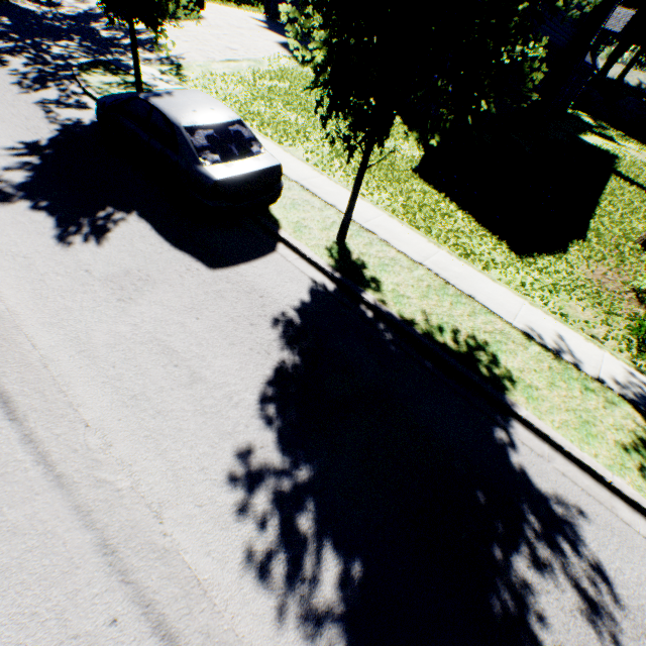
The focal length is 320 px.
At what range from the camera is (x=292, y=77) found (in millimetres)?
15156

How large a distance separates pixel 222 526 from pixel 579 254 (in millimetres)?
11365

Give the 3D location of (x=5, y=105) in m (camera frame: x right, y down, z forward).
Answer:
(-7.66, -5.25, 7.79)

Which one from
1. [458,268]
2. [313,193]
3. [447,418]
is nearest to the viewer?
[447,418]

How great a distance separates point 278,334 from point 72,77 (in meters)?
11.5

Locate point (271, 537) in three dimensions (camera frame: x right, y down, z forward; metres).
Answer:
(-0.52, 2.15, 3.24)

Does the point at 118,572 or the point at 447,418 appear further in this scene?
the point at 447,418

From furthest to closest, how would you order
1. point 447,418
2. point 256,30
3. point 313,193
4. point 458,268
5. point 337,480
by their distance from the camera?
point 256,30 > point 313,193 > point 458,268 > point 447,418 > point 337,480

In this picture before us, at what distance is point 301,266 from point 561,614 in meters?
5.91

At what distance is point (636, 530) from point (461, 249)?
6248 millimetres

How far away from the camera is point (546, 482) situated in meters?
4.45

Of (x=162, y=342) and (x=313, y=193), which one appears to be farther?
(x=313, y=193)

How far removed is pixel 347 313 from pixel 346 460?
2.61 m

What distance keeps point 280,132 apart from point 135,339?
9.53 meters

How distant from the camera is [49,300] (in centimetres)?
446

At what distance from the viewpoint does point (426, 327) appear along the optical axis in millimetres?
5871

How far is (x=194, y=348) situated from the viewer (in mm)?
4500

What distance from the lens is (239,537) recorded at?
318cm

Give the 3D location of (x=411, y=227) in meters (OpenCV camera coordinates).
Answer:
(2.31, -2.49, 8.44)

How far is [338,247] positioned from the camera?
695 centimetres

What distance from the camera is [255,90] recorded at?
13.0 meters

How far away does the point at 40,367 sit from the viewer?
3814mm
